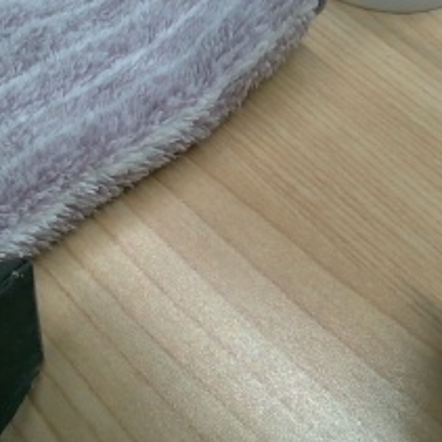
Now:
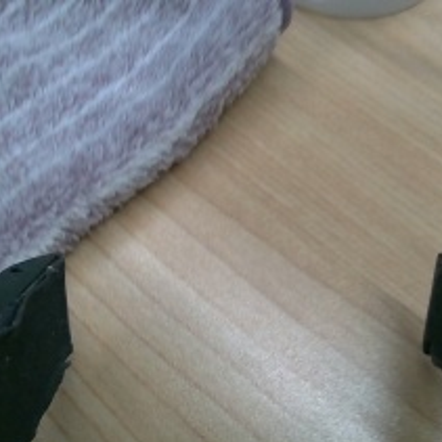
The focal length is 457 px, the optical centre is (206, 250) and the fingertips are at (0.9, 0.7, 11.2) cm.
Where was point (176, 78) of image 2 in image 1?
[202, 53]
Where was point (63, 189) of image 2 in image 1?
[72, 161]
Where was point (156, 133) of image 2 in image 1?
[176, 108]
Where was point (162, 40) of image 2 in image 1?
[187, 13]
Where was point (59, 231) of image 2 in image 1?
[63, 207]
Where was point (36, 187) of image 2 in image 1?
[41, 157]
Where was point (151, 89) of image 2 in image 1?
[174, 62]
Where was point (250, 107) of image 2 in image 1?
[275, 94]
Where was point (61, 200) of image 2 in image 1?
[69, 172]
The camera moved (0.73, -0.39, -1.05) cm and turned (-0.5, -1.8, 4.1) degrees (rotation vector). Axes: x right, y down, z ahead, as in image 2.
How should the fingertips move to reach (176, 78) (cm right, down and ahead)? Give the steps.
Same point in image 1: (202, 53)
Lens distortion: small
Without the rotation = (202, 53) rotated by (0.5, 1.8, -4.1) degrees = (202, 49)
Parallax in y = 49 - 78 = -29 px
Pixels from centre = 49 - 250 = -201 px
Depth = (focal length × move down - pixels from centre × move ahead) / parallax = (457 × (-0.39) - (-201) × (-1.05)) / (-29) = (-178.23 - 211.05) / (-29) = -389.28 / (-29) = 13.4 cm
Right of the camera = (x - centre x) × depth / focal length = (176 - 206) × 13.4 / 457 = -0.9 cm
Down from the camera = (y - centre y) × depth / focal length = (78 - 250) × 13.4 / 457 = -5.0 cm
From the fingertips = (right, down, depth) - fingertips = (-0.9, -5.0, 13.4) - (0.9, 0.7, 11.2) = (-1.8, -5.7, 2.2) cm
Between the fingers? no
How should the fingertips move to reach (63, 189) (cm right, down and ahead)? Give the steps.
Same point in image 1: (72, 161)
Lens distortion: small
Without the rotation = (72, 161) rotated by (0.5, 1.8, -4.1) degrees = (81, 167)
Parallax in y = 167 - 189 = -22 px
Pixels from centre = 167 - 250 = -83 px
Depth = (focal length × move down - pixels from centre × move ahead) / parallax = (457 × (-0.39) - (-83) × (-1.05)) / (-22) = (-178.23 - 87.15) / (-22) = -265.38 / (-22) = 12.1 cm
Right of the camera = (x - centre x) × depth / focal length = (63 - 206) × 12.1 / 457 = -3.8 cm
Down from the camera = (y - centre y) × depth / focal length = (189 - 250) × 12.1 / 457 = -1.6 cm
From the fingertips = (right, down, depth) - fingertips = (-3.8, -1.6, 12.1) - (0.9, 0.7, 11.2) = (-4.7, -2.3, 0.9) cm
Between the fingers? no
